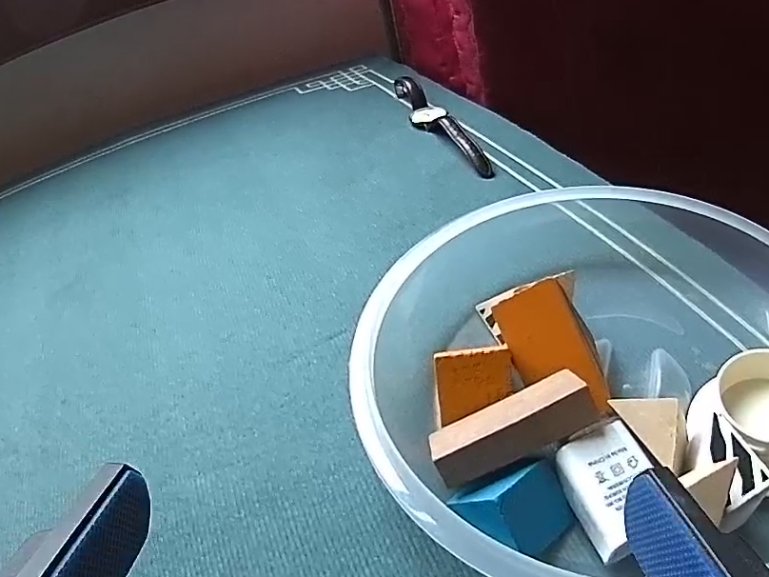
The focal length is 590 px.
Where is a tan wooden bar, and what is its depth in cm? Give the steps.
Pixel: (511, 439)
Edge pixels: (436, 467), (590, 392)
Size in the image = sqrt((590 - 436)^2 + (467 - 392)^2) = 171 px
Actual size ≈ 6.0 cm
Depth = focal length * actual size / size in the image = 590 * 6.0 / 171 = 20.7 cm
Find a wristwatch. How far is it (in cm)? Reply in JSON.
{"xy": [443, 125], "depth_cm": 43.0}
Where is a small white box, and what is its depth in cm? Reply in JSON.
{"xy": [601, 483], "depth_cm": 18.1}
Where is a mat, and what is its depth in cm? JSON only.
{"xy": [49, 321], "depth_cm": 33.4}
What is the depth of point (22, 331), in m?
0.330
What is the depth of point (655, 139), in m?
0.565
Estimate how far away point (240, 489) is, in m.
0.227
